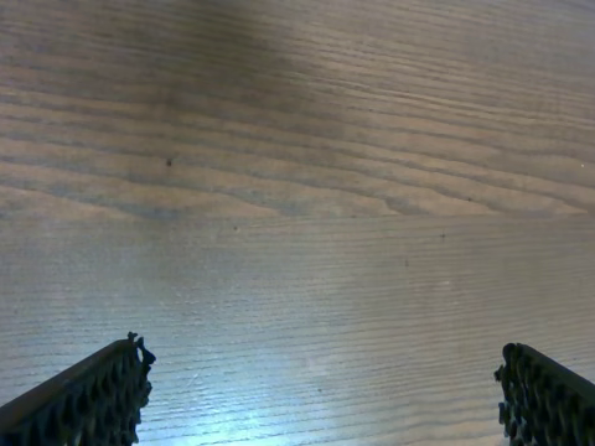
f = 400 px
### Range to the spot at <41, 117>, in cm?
Approx. 23.5 cm

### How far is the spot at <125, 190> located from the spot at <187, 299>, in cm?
Approx. 7.4 cm

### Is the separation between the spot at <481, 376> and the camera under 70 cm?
Yes

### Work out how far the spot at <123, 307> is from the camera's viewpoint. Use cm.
Approx. 24.1 cm

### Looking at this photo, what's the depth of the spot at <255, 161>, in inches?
Approx. 10.5 in

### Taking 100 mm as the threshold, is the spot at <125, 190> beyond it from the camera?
Yes

